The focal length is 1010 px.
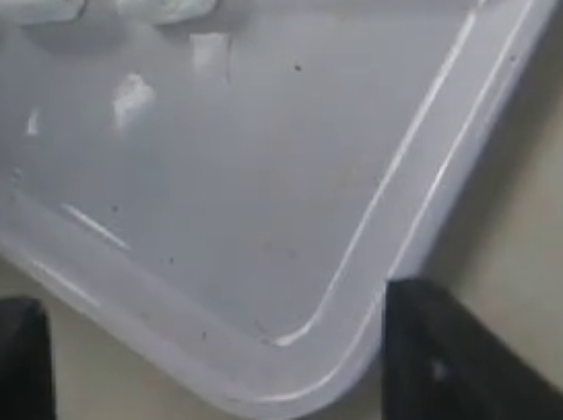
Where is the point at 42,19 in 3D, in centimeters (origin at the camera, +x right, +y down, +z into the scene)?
(-7.0, -5.6, 29.1)

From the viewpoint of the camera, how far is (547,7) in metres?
0.236

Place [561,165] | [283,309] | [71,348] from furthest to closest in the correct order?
[71,348] > [283,309] > [561,165]

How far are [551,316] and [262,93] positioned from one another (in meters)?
0.088

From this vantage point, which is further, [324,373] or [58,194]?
[58,194]

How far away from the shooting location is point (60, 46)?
288mm

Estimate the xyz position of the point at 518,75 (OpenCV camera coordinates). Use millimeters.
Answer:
(55, -32, 239)

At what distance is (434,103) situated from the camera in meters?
0.248

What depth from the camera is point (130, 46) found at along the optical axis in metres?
0.280

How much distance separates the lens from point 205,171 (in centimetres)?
26.9

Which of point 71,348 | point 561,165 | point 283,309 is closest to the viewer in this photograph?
point 561,165

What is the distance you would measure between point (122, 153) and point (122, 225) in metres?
0.020

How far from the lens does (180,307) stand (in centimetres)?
26.8

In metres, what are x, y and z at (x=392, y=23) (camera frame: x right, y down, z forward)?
(0.028, -0.047, 0.253)

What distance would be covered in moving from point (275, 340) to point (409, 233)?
43mm

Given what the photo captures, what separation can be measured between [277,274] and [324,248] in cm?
1.4

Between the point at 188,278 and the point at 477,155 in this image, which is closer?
the point at 477,155

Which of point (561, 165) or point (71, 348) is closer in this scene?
point (561, 165)

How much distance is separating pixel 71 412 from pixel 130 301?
37mm

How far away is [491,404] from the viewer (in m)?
0.091

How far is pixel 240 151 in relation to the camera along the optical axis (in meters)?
0.266

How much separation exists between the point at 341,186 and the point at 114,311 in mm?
70

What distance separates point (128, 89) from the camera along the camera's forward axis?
0.279m
